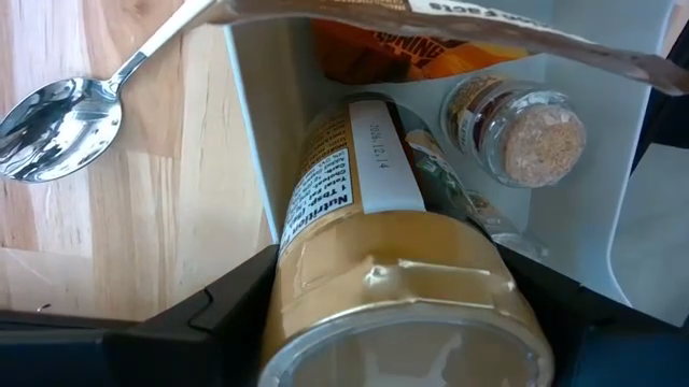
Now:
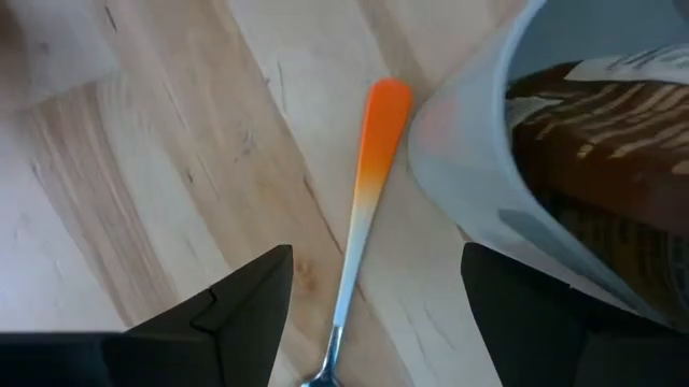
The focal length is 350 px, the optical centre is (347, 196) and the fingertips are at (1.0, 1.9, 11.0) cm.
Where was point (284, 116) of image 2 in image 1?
out of view
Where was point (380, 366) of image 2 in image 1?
[164, 112]
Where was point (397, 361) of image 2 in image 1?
[179, 119]
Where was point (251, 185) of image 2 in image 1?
out of view
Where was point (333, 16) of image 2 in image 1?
out of view
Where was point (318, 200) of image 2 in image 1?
out of view
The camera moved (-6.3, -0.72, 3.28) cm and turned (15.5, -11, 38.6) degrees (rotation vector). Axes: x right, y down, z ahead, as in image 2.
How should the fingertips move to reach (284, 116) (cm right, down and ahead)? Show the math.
Match in image 1: out of view, so can't triangulate
Depth ~ 12.4 cm
Right of the camera = (x - centre x) * depth / focal length = (284 - 347) * 12.4 / 350 = -2.2 cm
Down from the camera = (y - centre y) * depth / focal length = (116 - 196) * 12.4 / 350 = -2.8 cm
From the fingertips = (right, down, depth) - fingertips = (-2.2, -2.8, 12.4) - (1.0, 1.9, 11.0) = (-3.2, -4.7, 1.4) cm
Would the fingertips close on that exact spot? no
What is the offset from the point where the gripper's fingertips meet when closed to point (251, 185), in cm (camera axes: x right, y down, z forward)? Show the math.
Match in image 1: out of view, so can't triangulate
Depth ~ 12.6 cm
Right of the camera = (x - centre x) * depth / focal length = (251 - 347) * 12.6 / 350 = -3.5 cm
Down from the camera = (y - centre y) * depth / focal length = (185 - 196) * 12.6 / 350 = -0.4 cm
From the fingertips = (right, down, depth) - fingertips = (-3.5, -0.4, 12.6) - (1.0, 1.9, 11.0) = (-4.5, -2.3, 1.6) cm
Would the fingertips close on that exact spot? no
